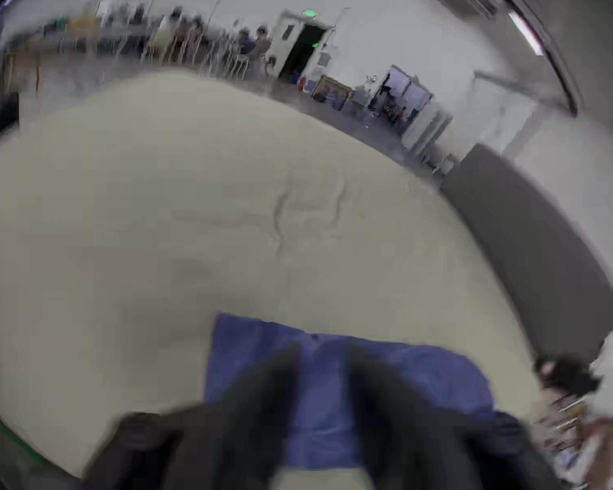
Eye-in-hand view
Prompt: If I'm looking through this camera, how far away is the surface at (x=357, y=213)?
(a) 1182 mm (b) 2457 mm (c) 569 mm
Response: (c) 569 mm

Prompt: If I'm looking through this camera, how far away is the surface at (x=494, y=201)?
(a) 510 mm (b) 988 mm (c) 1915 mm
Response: (b) 988 mm

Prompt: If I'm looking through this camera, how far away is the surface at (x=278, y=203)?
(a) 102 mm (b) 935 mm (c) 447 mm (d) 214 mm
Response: (c) 447 mm

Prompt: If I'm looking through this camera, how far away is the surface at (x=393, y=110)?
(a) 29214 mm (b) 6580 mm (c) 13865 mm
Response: (b) 6580 mm

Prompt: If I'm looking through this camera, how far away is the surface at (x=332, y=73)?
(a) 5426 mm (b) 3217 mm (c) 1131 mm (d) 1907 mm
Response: (a) 5426 mm

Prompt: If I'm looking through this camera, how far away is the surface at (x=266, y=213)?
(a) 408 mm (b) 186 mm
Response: (a) 408 mm

